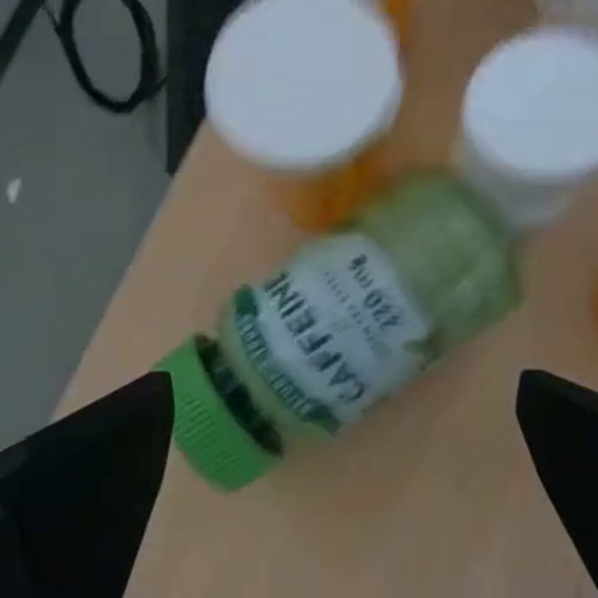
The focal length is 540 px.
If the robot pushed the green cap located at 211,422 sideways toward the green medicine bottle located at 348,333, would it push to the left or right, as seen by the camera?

Right

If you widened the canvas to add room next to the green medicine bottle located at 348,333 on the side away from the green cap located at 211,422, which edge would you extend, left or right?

Right

